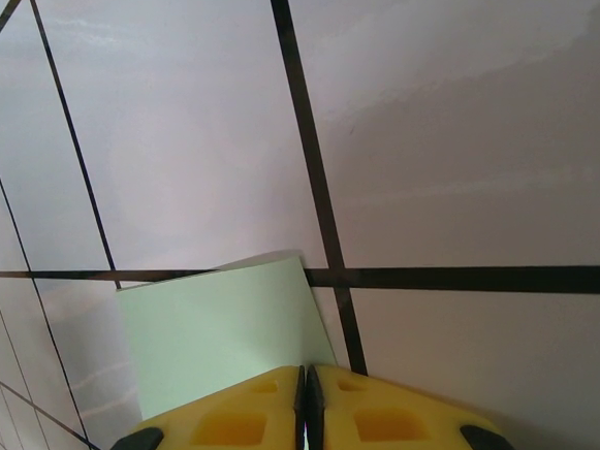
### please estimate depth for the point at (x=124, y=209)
12.9 cm

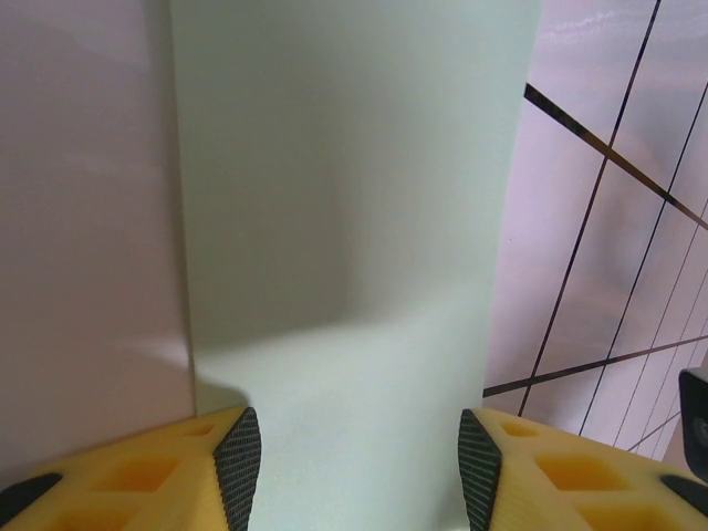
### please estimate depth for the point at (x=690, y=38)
19.4 cm

